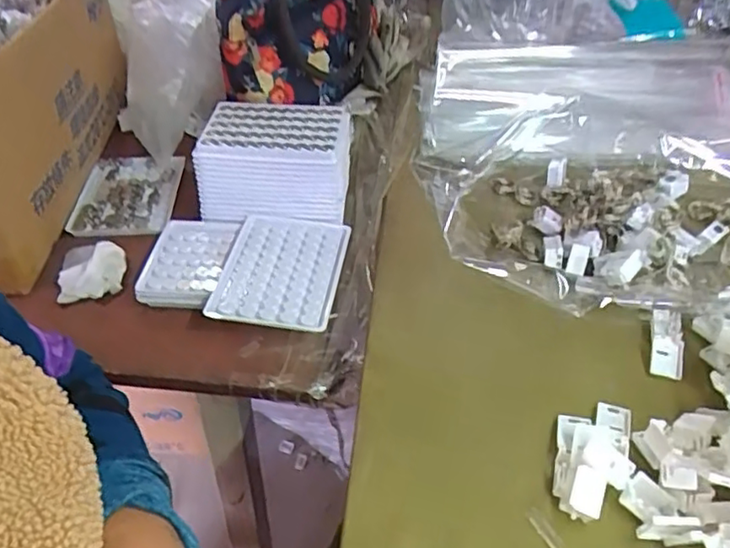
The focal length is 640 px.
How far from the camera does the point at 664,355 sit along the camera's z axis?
420 millimetres

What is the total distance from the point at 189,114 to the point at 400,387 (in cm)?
45.1

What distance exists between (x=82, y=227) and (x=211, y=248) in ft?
0.445

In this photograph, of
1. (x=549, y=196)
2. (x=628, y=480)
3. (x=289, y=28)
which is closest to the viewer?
(x=628, y=480)

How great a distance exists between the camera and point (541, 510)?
346 millimetres

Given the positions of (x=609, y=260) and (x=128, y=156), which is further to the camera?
(x=128, y=156)

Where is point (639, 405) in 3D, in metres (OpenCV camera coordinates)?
(0.184, 0.088, 0.425)

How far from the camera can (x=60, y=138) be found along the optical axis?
0.567m

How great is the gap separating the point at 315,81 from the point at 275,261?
254mm

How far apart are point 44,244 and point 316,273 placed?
242mm

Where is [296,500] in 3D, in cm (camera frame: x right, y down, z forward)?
(-12.5, 41.2, 115.5)

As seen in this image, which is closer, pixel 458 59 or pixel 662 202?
pixel 662 202

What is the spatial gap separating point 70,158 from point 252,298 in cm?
24.2

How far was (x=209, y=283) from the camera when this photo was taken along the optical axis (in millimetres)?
514

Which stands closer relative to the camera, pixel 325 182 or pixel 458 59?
pixel 325 182

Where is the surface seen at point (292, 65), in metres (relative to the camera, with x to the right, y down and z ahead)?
(-0.075, -0.217, 0.660)

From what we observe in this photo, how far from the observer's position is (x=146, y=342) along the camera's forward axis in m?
0.496

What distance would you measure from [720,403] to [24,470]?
37.9 cm

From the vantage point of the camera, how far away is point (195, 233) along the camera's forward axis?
56.2cm

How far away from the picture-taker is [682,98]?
2.237 ft

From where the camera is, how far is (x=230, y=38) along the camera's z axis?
1.969 ft

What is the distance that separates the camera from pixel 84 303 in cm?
51.7

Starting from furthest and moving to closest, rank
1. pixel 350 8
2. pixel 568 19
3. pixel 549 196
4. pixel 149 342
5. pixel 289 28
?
1. pixel 568 19
2. pixel 350 8
3. pixel 289 28
4. pixel 549 196
5. pixel 149 342
